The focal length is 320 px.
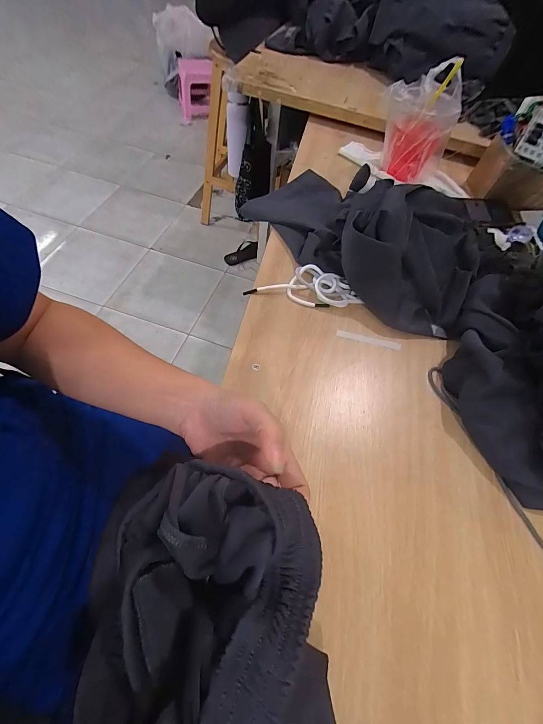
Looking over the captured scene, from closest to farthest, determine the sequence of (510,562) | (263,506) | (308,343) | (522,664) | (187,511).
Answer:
(263,506) → (187,511) → (522,664) → (510,562) → (308,343)

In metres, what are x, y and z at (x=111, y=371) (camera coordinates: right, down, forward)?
(-0.150, 0.009, 0.301)

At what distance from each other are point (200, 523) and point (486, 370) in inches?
14.14

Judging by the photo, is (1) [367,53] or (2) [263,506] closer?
(2) [263,506]

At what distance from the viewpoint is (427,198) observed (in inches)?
20.97

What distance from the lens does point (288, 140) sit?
108.5cm

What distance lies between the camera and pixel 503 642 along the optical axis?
306 millimetres

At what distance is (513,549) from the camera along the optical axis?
1.140 feet

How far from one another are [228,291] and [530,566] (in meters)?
1.346

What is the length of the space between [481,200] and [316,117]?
1.508ft

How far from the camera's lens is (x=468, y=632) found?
12.15 inches

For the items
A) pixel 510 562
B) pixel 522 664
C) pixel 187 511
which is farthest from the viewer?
pixel 510 562

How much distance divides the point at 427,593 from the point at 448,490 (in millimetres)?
109

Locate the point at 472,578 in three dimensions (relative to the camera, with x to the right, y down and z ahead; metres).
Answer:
(0.208, 0.225, 0.332)

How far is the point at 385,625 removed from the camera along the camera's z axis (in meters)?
0.306

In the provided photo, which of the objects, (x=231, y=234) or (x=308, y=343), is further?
(x=231, y=234)

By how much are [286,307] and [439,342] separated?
242 millimetres

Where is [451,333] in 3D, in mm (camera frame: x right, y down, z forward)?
(277, -44, 491)

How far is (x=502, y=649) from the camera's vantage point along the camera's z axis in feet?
0.997

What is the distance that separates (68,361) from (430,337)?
1.574 ft

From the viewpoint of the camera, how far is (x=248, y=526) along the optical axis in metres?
0.209

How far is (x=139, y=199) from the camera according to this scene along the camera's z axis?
1761 millimetres

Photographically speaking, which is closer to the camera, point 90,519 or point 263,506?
point 263,506
